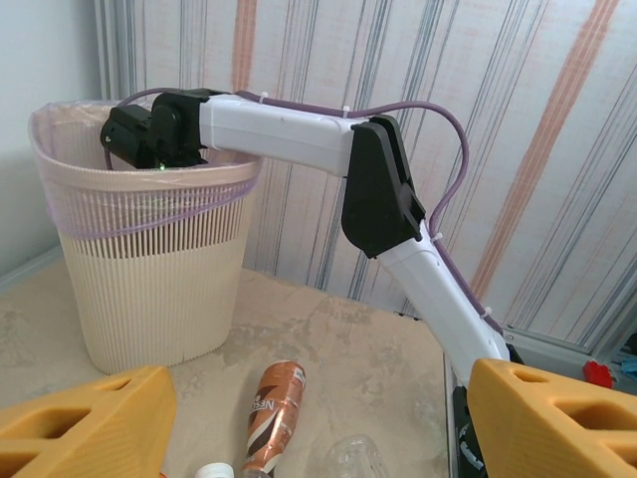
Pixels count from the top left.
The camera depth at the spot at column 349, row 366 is 60 centimetres.
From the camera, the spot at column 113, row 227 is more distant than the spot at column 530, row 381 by 32 centimetres.
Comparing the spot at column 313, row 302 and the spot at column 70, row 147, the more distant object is the spot at column 313, row 302.
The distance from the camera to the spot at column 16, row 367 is 50 centimetres.
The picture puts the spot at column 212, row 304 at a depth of 52 centimetres.
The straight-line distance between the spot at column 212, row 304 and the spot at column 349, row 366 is 24 centimetres.
